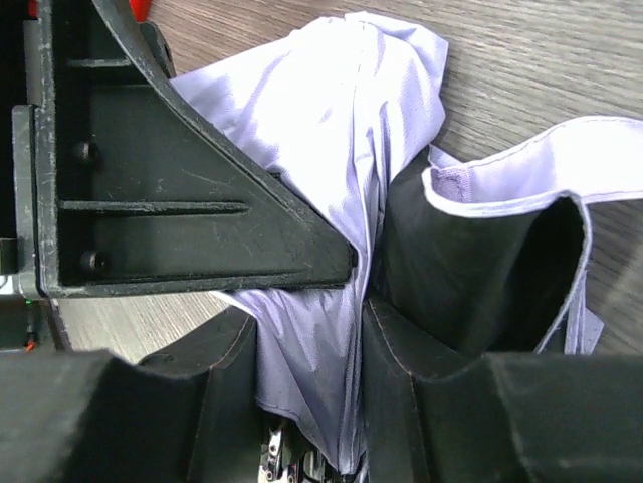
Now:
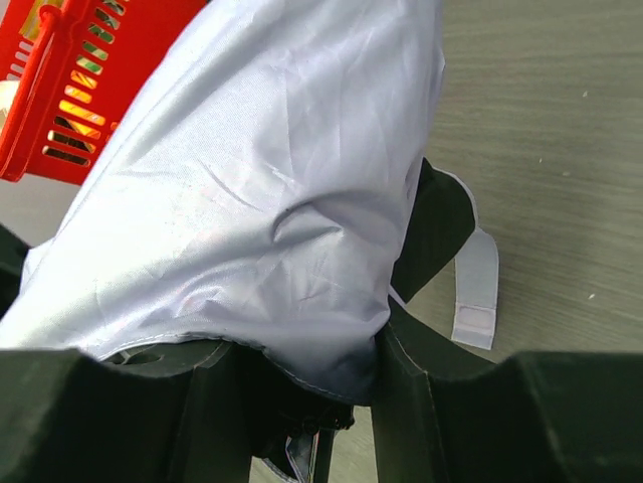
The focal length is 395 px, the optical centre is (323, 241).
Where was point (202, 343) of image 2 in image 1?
on the gripper
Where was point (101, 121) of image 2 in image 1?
out of view
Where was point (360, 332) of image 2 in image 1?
moved
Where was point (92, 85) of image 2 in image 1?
out of view
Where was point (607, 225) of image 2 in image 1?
out of view
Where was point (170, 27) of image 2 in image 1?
out of view
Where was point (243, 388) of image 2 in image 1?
on the gripper
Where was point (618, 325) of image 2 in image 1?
out of view
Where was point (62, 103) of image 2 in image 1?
out of view
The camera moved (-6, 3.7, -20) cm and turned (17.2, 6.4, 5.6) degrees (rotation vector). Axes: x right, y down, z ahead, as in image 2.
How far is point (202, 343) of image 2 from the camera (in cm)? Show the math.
Same point in image 1: it moves with the camera, so can't triangulate
Estimated depth ≈ 8.5 cm
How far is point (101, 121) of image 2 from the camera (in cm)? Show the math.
Same point in image 1: out of view, so can't triangulate
Estimated depth ≈ 40.6 cm
